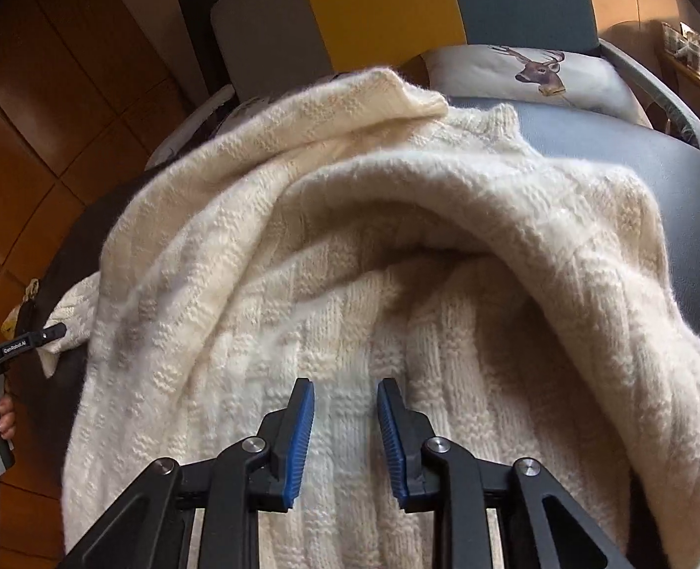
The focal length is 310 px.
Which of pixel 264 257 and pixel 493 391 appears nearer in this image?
pixel 493 391

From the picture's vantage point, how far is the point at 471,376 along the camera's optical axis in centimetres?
10.8

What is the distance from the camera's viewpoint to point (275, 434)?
0.08 meters

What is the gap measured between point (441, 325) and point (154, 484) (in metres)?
0.12

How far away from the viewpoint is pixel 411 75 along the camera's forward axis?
676mm

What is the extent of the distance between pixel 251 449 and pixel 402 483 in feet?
0.14

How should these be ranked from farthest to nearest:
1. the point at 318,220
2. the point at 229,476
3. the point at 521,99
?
the point at 521,99 → the point at 318,220 → the point at 229,476

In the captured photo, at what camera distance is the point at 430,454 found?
2.75 inches

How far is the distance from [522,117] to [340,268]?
10.19 inches

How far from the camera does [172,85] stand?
1071 mm

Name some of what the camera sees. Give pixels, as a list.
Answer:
- cream knitted sweater [400,236]
- deer cushion [539,74]

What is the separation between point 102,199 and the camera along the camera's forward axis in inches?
24.70

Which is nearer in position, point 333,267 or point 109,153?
point 333,267

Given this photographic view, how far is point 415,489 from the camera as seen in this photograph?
61 millimetres

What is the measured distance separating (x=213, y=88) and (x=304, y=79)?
41.0cm

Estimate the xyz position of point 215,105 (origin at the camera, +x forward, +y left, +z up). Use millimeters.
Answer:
(793, 430, 594)

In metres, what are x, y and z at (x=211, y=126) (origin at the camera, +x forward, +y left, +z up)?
(0.781, 0.425, 0.500)

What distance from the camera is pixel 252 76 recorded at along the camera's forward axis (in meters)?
0.80
